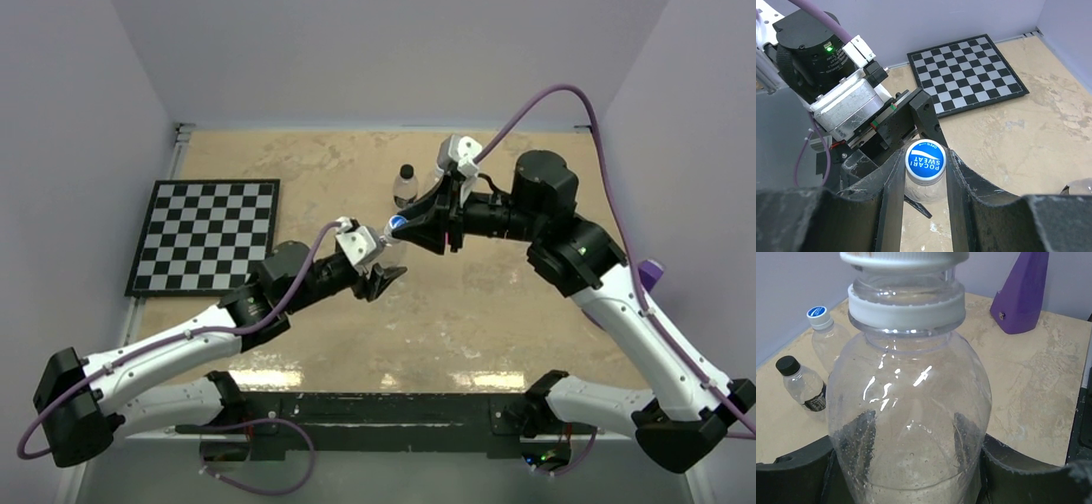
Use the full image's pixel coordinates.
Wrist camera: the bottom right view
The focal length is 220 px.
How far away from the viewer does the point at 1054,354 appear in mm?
504

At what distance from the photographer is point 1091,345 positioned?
19.92 inches

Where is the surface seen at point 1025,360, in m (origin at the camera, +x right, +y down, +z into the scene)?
(0.234, -0.041, 0.500)

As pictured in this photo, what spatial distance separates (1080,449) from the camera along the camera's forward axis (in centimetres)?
36.8

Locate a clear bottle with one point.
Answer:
[912,407]

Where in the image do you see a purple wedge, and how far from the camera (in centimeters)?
(1022, 288), 47.3 centimeters

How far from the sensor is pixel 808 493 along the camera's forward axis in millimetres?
62

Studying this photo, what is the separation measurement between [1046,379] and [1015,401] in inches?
3.59

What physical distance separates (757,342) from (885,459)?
0.68 m

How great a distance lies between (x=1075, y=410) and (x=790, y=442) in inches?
21.85

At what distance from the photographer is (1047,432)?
1.286 ft

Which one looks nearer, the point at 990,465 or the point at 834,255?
the point at 990,465

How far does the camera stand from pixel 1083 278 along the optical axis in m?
0.53

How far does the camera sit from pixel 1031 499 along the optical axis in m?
0.05

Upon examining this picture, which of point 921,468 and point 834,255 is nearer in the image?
point 921,468

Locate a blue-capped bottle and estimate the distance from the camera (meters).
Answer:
(827, 336), 0.335 meters

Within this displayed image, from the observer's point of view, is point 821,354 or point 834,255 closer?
point 821,354

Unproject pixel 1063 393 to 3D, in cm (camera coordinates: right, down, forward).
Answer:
(28.4, 3.3, 43.8)

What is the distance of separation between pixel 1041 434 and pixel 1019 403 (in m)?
0.07

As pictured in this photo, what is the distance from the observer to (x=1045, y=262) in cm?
44.7
